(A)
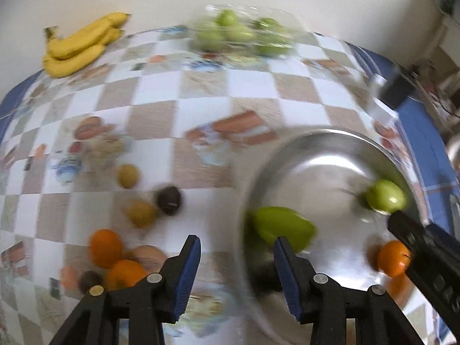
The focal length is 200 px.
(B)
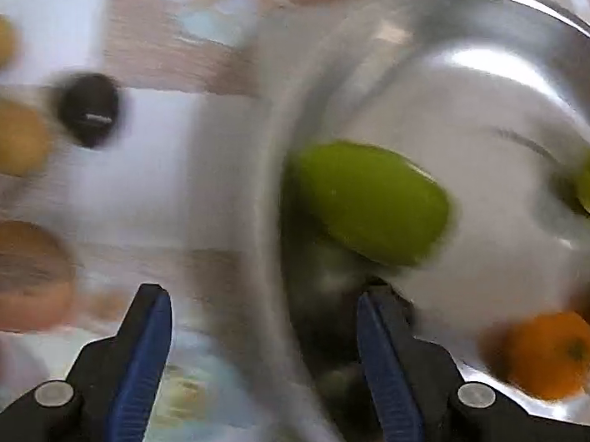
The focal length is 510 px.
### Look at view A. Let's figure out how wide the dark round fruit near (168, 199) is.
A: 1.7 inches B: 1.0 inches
B: 1.0 inches

